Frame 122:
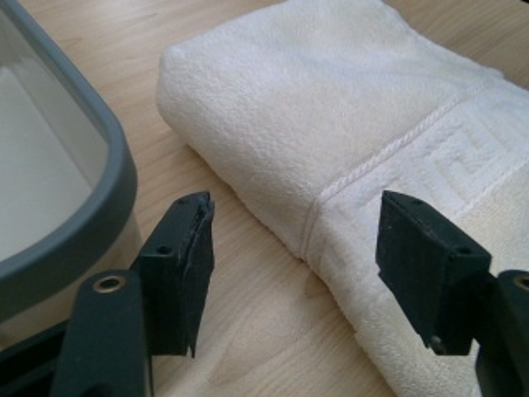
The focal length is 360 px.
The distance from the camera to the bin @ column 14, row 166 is 20.5 cm.
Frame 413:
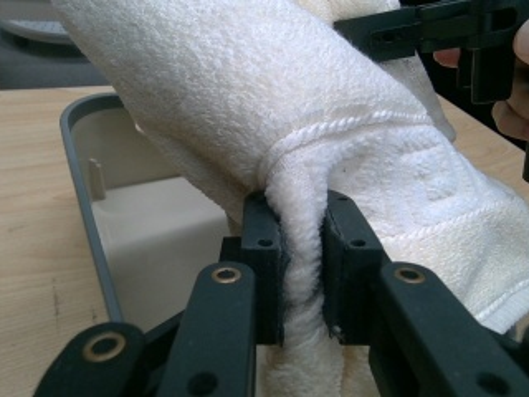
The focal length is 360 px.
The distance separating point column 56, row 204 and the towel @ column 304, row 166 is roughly 26.7 cm.
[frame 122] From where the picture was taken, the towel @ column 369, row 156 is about 15.7 cm away.
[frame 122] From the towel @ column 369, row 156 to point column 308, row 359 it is 9.1 cm.
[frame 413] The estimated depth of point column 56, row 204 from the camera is 29.0 cm.
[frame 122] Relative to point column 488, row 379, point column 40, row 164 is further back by 14.0 cm.
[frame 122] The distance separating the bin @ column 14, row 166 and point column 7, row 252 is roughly 5.9 cm.
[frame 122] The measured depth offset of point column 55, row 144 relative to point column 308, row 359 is 6.4 cm.
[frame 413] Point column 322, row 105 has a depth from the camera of 9.9 cm.
